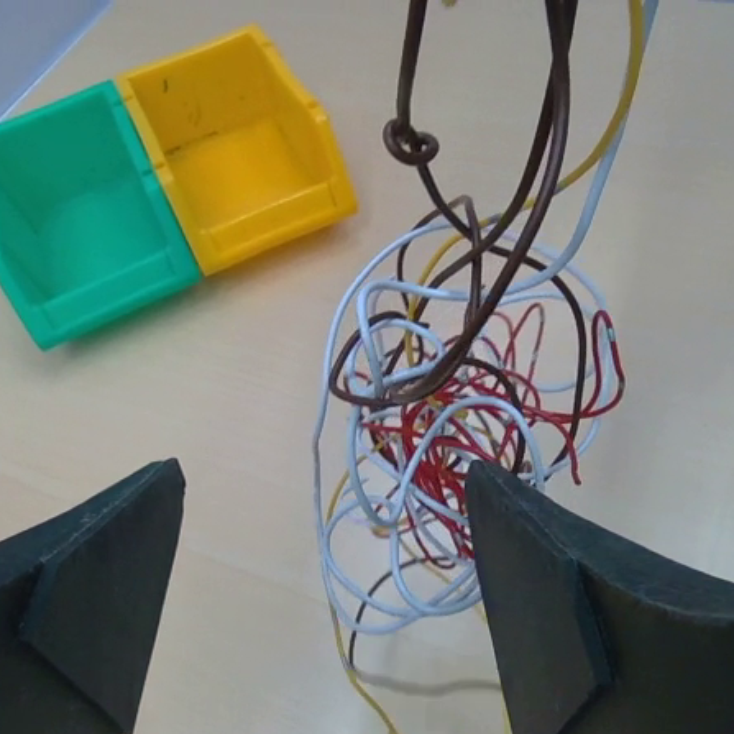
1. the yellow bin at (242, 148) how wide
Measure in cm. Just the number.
12
